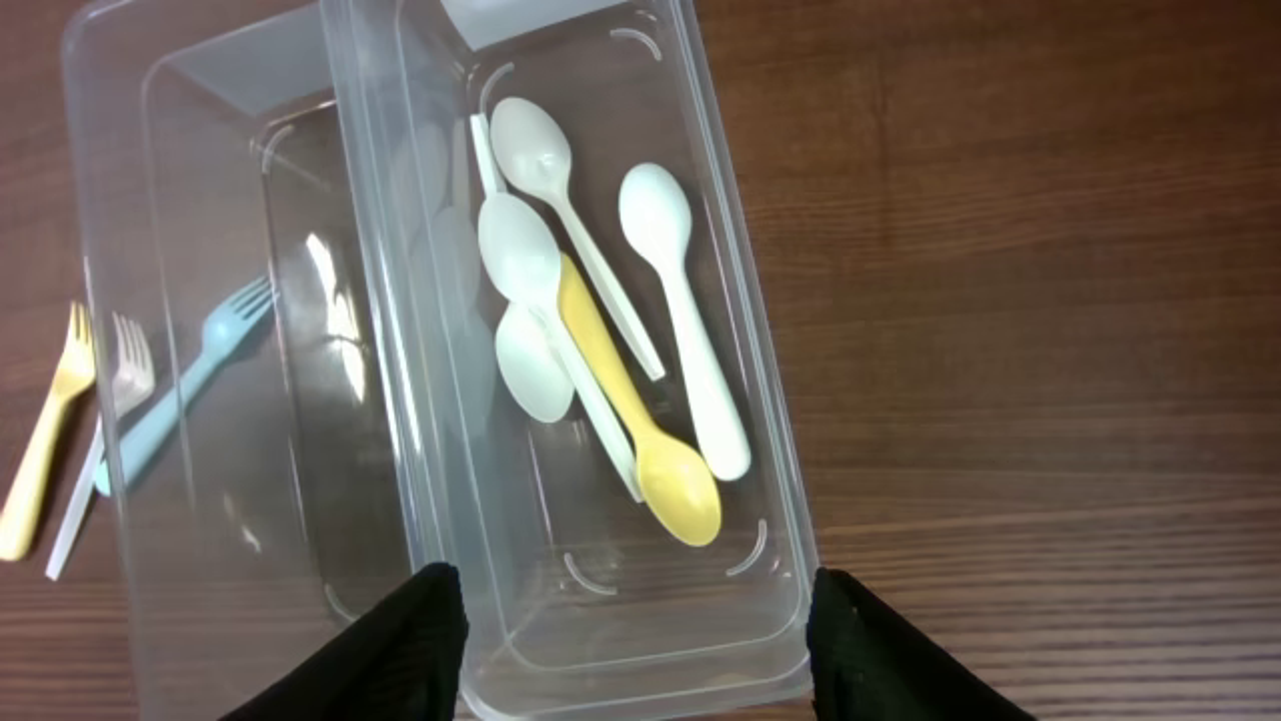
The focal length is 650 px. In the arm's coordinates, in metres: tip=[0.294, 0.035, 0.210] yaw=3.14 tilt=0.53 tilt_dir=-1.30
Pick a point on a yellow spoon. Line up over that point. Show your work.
Yellow spoon: pixel (673, 477)
Where the gripper would land: (706, 471)
Gap right in the image ≈ -0.015 m
Gap up in the image ≈ -0.003 m
Image right, in the arm's axes = (cos(yaw), sin(yaw)) = (cos(3.14), sin(3.14)) = (-1.000, 0.002)
Image up, in the arm's axes = (-sin(yaw), cos(yaw)) = (-0.002, -1.000)
Move = gap right * image right + gap up * image up = -0.015 * (-1.000, 0.002) + (-0.003) * (-0.002, -1.000) = (0.015, 0.003) m
New position = tip + move = (0.294, 0.035) + (0.015, 0.003) = (0.309, 0.038) m
Distance to move = sqrt(0.015^2 + 0.003^2) = 0.015 m
Lined up to begin with (within 0.02 m)? 0.015 < 0.02, so yes
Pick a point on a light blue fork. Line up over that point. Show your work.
Light blue fork: pixel (233, 319)
Where the gripper would land: (706, 471)
Gap right in the image ≈ -0.269 m
Gap up in the image ≈ 0.077 m
Image right, in the arm's axes = (cos(yaw), sin(yaw)) = (cos(3.14), sin(3.14)) = (-1.000, 0.002)
Image up, in the arm's axes = (-sin(yaw), cos(yaw)) = (-0.002, -1.000)
Move = gap right * image right + gap up * image up = -0.269 * (-1.000, 0.002) + 0.077 * (-0.002, -1.000) = (0.269, -0.078) m
New position = tip + move = (0.294, 0.035) + (0.269, -0.078) = (0.563, -0.043) m
Distance to move = sqrt(0.269^2 + (-0.078)^2) = 0.280 m
Lined up to begin with (within 0.02 m)? 0.280 >= 0.02, so no
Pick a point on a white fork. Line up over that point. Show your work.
White fork: pixel (135, 373)
Where the gripper would land: (706, 471)
Gap right in the image ≈ -0.333 m
Gap up in the image ≈ 0.046 m
Image right, in the arm's axes = (cos(yaw), sin(yaw)) = (cos(3.14), sin(3.14)) = (-1.000, 0.002)
Image up, in the arm's axes = (-sin(yaw), cos(yaw)) = (-0.002, -1.000)
Move = gap right * image right + gap up * image up = -0.333 * (-1.000, 0.002) + 0.046 * (-0.002, -1.000) = (0.333, -0.047) m
New position = tip + move = (0.294, 0.035) + (0.333, -0.047) = (0.627, -0.012) m
Distance to move = sqrt(0.333^2 + (-0.047)^2) = 0.336 m
Lined up to begin with (within 0.02 m)? 0.336 >= 0.02, so no
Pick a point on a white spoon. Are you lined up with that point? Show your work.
White spoon: pixel (651, 199)
Where the gripper would land: (706, 471)
Gap right in the image ≈ -0.026 m
Gap up in the image ≈ 0.127 m
Image right, in the arm's axes = (cos(yaw), sin(yaw)) = (cos(3.14), sin(3.14)) = (-1.000, 0.002)
Image up, in the arm's axes = (-sin(yaw), cos(yaw)) = (-0.002, -1.000)
Move = gap right * image right + gap up * image up = -0.026 * (-1.000, 0.002) + 0.127 * (-0.002, -1.000) = (0.026, -0.127) m
New position = tip + move = (0.294, 0.035) + (0.026, -0.127) = (0.320, -0.092) m
Distance to move = sqrt(0.026^2 + (-0.127)^2) = 0.130 m
Lined up (within 0.02 m)? 0.130 >= 0.02, so no
